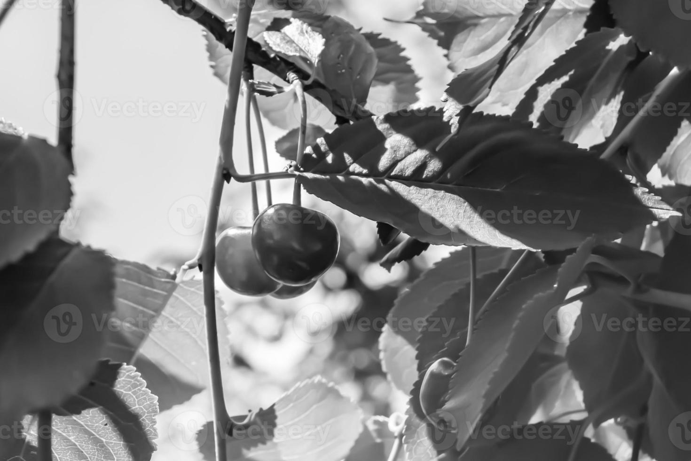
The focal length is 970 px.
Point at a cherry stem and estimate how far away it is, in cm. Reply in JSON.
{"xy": [249, 139], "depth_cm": 25.3}
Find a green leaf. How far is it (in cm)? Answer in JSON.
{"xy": [472, 183], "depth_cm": 19.7}
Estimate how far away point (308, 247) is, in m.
0.227
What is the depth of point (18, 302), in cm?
16.6
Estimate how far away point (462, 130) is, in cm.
20.1
